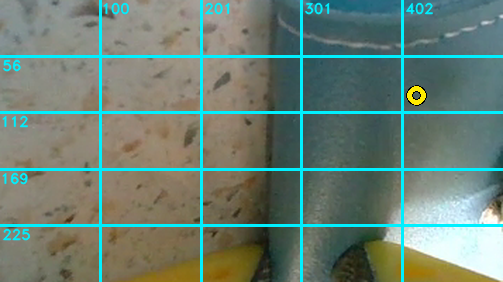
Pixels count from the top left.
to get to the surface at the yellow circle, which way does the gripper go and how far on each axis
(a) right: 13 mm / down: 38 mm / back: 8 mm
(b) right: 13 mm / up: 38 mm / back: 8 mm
(b) right: 13 mm / up: 38 mm / back: 8 mm
